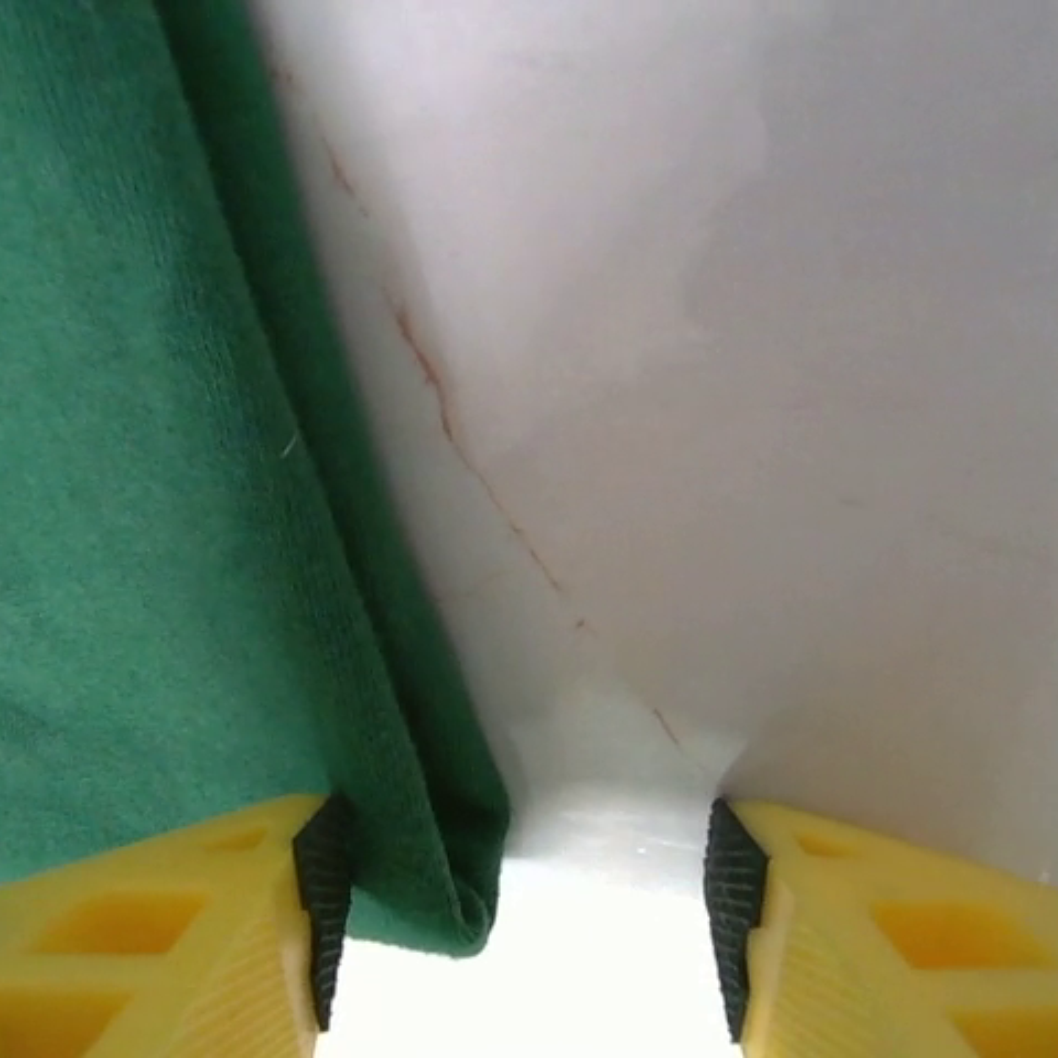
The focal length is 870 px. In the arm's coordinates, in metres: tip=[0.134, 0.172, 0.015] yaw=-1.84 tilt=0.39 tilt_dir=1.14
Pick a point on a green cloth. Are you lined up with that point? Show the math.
Green cloth: pixel (122, 605)
Where the gripper would land: (551, 801)
Offset right in the image ≈ -0.055 m
Offset up in the image ≈ 0.017 m
Image right, in the arm's axes = (cos(yaw), sin(yaw)) = (cos(-1.84), sin(-1.84)) = (-0.266, -0.964)
Image up, in the arm's axes = (-sin(yaw), cos(yaw)) = (0.964, -0.266)
Move = offset right × image right + offset up × image up = -0.055 × (-0.266, -0.964) + 0.017 × (0.964, -0.266) = (0.031, 0.048) m
Target = tip + move = (0.134, 0.172) + (0.031, 0.048) = (0.165, 0.220) m
Distance to move = √(0.031² + 0.048²) = 0.057 m
Lined up (within 0.02 m)? 0.057 ≥ 0.02, so no
